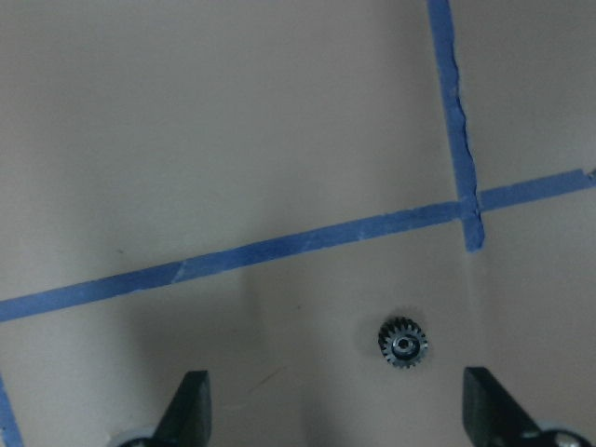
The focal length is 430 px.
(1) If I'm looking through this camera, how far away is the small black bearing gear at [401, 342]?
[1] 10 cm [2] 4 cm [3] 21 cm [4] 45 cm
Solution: [3] 21 cm
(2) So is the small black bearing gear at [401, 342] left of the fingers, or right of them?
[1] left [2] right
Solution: [2] right
